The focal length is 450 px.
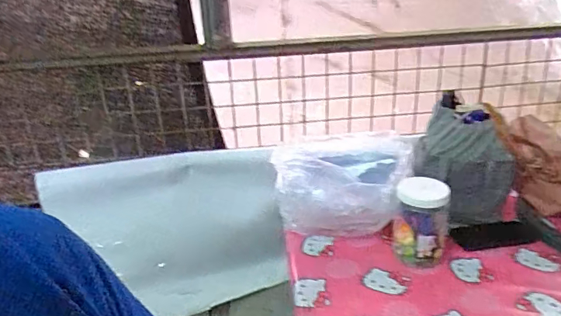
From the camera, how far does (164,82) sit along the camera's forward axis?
1.033 metres

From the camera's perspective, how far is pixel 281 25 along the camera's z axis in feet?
3.526

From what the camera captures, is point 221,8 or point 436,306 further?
point 221,8

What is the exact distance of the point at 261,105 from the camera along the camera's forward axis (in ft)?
3.439

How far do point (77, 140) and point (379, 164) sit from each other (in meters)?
0.688

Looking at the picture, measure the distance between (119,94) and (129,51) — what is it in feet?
0.323

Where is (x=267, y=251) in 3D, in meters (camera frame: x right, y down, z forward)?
(-0.033, 0.240, 1.141)

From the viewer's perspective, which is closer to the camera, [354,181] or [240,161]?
[354,181]

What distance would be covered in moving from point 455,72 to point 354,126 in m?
0.274

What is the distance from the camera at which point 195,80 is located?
1.023 meters

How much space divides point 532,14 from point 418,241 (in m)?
0.941

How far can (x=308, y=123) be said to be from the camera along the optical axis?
1.064 m

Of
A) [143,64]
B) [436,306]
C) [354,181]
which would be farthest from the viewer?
[143,64]

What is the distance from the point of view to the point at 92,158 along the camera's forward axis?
1.041 metres

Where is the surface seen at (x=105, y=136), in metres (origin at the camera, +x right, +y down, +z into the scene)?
(-0.400, -0.050, 1.043)

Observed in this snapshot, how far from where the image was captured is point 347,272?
2.860ft

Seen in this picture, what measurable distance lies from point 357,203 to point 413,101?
34.2 centimetres

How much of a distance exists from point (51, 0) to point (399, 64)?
0.784 m

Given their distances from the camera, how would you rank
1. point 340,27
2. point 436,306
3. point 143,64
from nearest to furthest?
point 436,306
point 143,64
point 340,27

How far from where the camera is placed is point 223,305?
3.794 ft

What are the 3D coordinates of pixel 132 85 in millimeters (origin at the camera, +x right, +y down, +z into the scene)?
(-336, -165, 1029)

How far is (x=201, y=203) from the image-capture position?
3.598 feet
